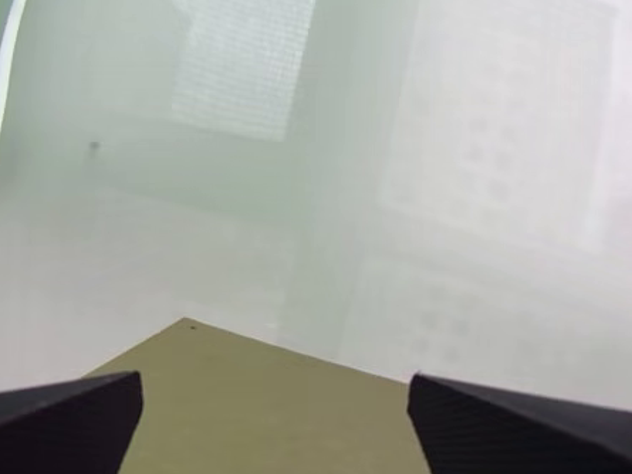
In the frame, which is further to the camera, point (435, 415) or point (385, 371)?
point (385, 371)

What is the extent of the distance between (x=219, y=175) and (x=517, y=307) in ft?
1.30

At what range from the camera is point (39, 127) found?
0.63 meters

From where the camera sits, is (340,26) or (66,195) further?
(66,195)

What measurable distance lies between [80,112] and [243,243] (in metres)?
0.30

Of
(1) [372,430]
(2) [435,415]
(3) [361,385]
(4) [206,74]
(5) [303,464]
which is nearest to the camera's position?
(2) [435,415]

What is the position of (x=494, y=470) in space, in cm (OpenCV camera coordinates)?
(3.1, 3.9, 7.2)

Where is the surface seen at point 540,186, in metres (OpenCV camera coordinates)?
(0.268, -0.062, 0.542)

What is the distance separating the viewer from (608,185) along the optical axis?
0.53 metres

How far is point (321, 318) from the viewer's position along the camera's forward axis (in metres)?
0.58

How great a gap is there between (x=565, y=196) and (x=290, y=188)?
0.34 m

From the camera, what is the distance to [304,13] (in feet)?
1.86

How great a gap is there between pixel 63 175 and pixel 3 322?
0.878ft

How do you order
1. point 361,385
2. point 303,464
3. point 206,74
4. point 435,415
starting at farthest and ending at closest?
point 206,74 > point 361,385 > point 303,464 > point 435,415

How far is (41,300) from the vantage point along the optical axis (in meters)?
0.65

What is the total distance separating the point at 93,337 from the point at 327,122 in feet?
1.42

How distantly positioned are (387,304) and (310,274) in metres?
0.10

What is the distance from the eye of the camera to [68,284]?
635 mm

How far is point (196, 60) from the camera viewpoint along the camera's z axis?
591 mm

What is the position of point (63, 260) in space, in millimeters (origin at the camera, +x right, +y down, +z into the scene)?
(-359, 31, 635)

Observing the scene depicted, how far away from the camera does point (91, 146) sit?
0.62 metres

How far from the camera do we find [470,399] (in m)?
0.08

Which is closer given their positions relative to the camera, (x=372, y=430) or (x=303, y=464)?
(x=303, y=464)
